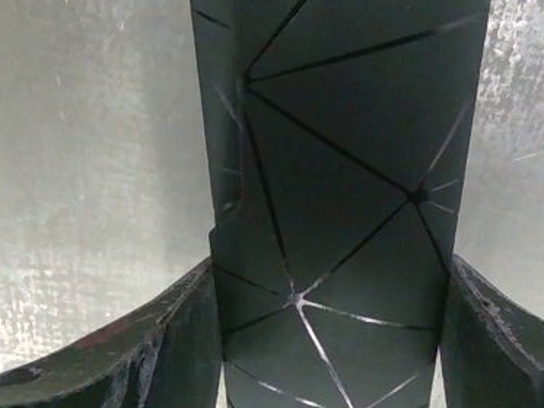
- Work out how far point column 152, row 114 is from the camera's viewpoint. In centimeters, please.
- 14.0 cm
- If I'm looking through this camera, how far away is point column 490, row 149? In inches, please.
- 5.4 in
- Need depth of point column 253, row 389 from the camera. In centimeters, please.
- 14.2 cm
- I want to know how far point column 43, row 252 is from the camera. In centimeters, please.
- 16.2 cm
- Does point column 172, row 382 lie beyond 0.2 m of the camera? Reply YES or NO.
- NO
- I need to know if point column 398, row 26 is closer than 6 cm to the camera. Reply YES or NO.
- NO
